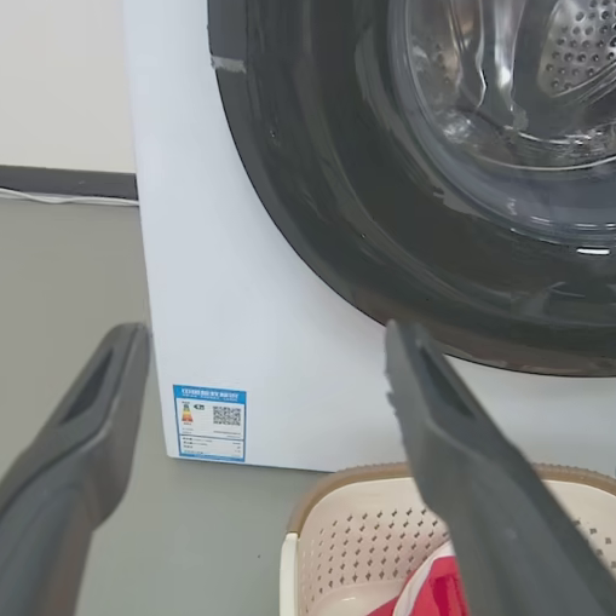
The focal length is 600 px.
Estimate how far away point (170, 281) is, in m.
0.472
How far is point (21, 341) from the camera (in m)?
0.774
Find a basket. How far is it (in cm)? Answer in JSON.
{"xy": [367, 531], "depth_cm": 49.3}
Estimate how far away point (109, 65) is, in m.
0.909
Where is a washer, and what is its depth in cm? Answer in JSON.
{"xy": [593, 96], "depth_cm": 39.3}
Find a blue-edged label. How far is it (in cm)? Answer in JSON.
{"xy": [211, 407], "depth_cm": 56.7}
